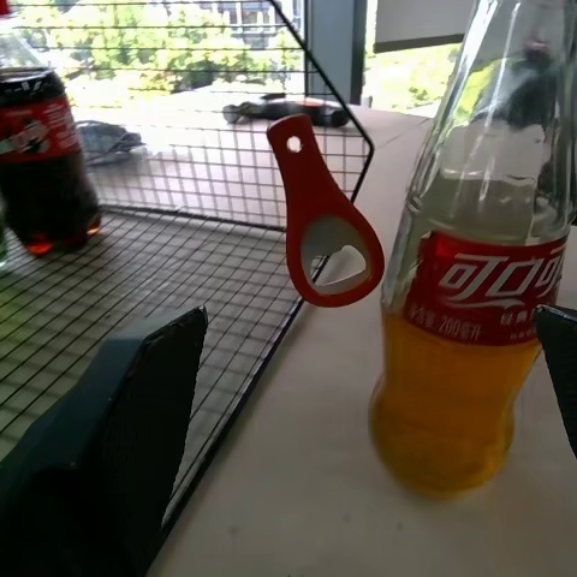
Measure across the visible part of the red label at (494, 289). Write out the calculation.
Actual size ≈ 4.5 cm
Endpoints: (411, 286), (556, 292)
Size in the image = sqrt((556 - 411)^2 + (292 - 286)^2) = 145 px
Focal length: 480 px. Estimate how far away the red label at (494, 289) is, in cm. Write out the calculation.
Depth = focal length * actual size / size in the image = 480 * 4.5 / 145 = 14.9 cm
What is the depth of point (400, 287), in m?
0.160
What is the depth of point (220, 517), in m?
0.168
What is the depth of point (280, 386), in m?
0.222
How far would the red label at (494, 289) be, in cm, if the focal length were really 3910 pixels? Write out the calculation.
Depth = focal length * actual size / size in the image = 3910 * 4.5 / 145 = 121.3 cm
